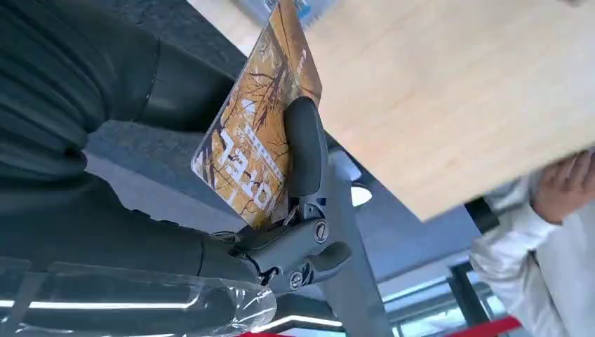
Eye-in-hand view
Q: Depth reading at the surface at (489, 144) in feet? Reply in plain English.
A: Seen from the camera, the surface at (489, 144) lies at a depth of 1.4 feet.
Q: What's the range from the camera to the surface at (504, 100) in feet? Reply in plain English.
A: Seen from the camera, the surface at (504, 100) lies at a depth of 1.2 feet.
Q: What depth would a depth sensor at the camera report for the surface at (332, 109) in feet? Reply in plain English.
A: The camera sees the surface at (332, 109) at a depth of 1.1 feet.
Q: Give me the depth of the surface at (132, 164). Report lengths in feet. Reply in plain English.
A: Relative to the camera, the surface at (132, 164) sits at a depth of 4.5 feet.
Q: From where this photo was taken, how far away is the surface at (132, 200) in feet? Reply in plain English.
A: The estimated depth of the surface at (132, 200) from the camera is 5.1 feet.
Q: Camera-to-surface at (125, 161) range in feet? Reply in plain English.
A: The z-distance from the camera to the surface at (125, 161) is 4.4 feet.
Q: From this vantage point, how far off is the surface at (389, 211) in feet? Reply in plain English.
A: In camera coordinates, the surface at (389, 211) has a depth of 6.8 feet.
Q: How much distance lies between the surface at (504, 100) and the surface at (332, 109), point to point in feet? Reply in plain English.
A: Measured point to point, the surface at (504, 100) and the surface at (332, 109) are 0.7 feet apart.
